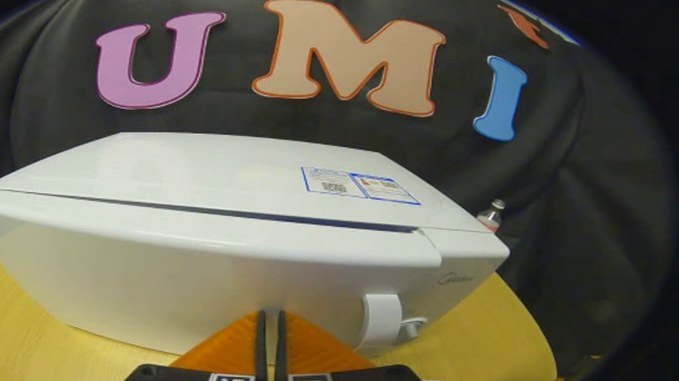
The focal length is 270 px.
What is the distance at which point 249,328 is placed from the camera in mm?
103

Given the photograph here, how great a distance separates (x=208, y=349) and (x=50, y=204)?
0.13 metres

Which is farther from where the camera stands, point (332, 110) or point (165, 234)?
point (332, 110)

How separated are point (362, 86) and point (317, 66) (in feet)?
0.29

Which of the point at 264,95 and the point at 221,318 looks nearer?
the point at 221,318

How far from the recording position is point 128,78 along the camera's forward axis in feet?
1.20

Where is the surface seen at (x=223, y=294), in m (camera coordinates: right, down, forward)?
(-0.056, 0.059, 0.114)

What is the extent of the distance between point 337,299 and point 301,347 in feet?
0.14

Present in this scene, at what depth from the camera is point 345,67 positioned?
0.42 metres

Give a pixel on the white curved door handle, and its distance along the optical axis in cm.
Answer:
[381, 319], 12.8 cm

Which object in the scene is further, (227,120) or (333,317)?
(227,120)

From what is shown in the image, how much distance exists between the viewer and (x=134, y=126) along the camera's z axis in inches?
16.19

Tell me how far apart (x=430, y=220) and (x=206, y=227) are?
0.14 metres

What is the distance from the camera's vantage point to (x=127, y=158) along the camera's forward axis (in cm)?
16.8

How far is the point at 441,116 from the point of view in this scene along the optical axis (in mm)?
503

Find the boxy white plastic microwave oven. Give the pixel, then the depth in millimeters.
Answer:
(239, 247), 101 millimeters

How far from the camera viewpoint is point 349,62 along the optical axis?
419 millimetres

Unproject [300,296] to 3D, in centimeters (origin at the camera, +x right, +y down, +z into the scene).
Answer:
(-1.8, 6.1, 12.4)

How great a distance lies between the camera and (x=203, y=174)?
0.16 m
